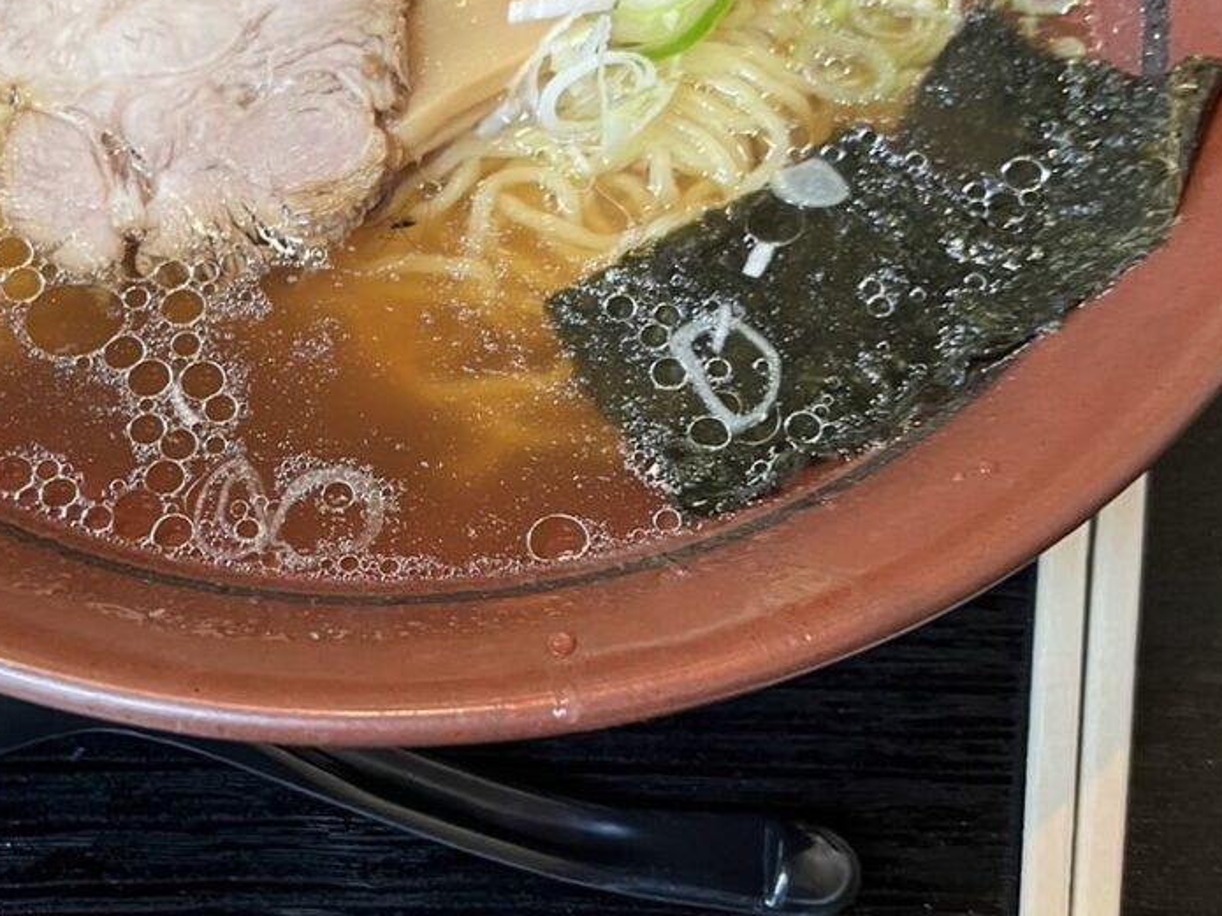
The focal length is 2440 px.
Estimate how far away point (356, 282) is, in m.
0.29
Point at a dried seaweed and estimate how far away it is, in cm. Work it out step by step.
Position in the image: (883, 266)
Edge pixels: (614, 422), (1219, 71)
Size in the image = √((1219 − 614)² + (422 − 71)²) = 699 px
Actual size ≈ 7.8 cm
Distance from the camera = focal length × actual size / size in the image = 2440 × 7.8 / 699 = 27.2 cm
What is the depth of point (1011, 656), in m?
0.28
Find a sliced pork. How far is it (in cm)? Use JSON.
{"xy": [194, 43], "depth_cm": 30.5}
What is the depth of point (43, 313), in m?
0.28
